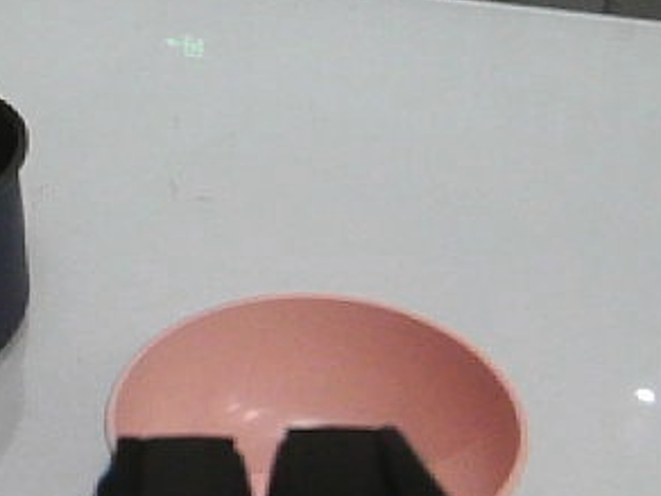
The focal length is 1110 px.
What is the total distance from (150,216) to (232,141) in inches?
4.10

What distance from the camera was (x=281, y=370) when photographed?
0.417 m

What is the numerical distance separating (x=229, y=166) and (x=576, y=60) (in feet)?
0.992

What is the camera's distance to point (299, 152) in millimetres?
658

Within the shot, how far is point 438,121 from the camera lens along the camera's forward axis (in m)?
0.710

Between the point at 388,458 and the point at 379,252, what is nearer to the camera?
the point at 388,458

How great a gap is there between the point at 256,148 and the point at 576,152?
18.9cm

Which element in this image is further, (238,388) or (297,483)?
(238,388)

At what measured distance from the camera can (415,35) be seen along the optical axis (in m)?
0.845

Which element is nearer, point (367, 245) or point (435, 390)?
point (435, 390)

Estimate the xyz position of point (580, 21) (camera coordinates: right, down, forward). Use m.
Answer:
(0.194, -0.177, 0.886)

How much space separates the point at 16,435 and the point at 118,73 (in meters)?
0.379

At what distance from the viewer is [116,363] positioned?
1.547 ft

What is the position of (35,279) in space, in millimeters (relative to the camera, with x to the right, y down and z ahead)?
(-141, 15, 523)

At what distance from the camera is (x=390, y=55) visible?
0.805 metres

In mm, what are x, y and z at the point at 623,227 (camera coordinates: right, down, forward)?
(152, -11, 600)

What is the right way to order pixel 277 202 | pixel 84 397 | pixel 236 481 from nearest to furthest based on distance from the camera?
pixel 236 481 → pixel 84 397 → pixel 277 202

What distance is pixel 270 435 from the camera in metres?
0.407

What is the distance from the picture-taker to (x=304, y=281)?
0.536 m

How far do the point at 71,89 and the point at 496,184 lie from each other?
28.8 cm

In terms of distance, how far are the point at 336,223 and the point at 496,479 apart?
255mm

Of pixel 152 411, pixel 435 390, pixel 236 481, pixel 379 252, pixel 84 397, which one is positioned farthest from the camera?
pixel 379 252

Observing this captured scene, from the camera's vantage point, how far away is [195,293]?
522 mm
